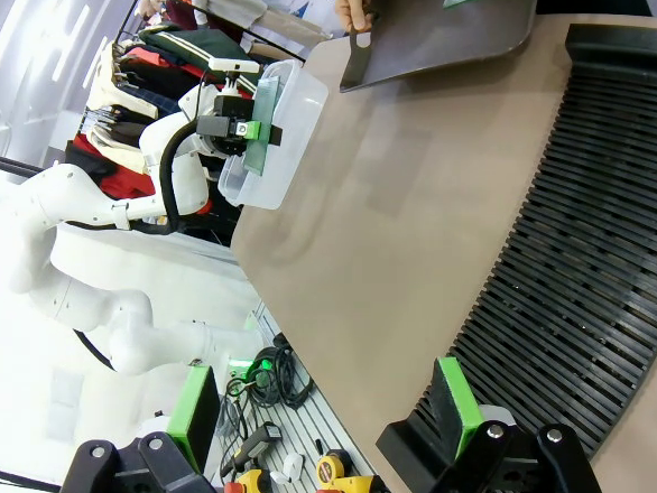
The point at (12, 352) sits 1622 mm from the camera.
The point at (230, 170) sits 919 mm from the camera.
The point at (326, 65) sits 889 mm from the camera.
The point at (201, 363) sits 954 mm from the camera.
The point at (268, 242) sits 864 mm from the camera.
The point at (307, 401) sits 816 mm from the camera.
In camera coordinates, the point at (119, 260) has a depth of 1818 mm.
